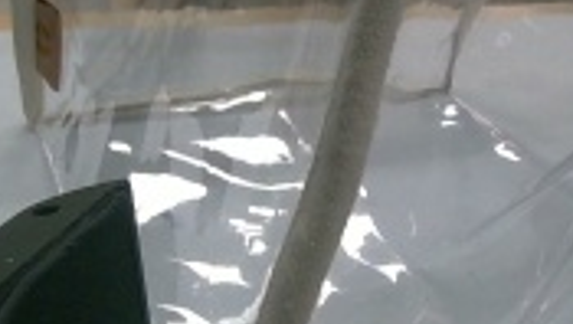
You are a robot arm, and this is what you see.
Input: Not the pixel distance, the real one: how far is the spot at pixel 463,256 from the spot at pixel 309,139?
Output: 0.102m
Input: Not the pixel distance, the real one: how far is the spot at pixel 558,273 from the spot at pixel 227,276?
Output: 0.115m
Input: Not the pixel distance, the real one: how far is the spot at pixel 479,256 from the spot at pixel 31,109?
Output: 0.194m
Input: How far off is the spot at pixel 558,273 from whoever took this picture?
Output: 0.240m
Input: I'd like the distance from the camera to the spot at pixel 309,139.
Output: 0.323m
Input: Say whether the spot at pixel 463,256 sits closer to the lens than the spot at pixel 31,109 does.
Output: Yes
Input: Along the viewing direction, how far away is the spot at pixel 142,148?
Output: 0.315m
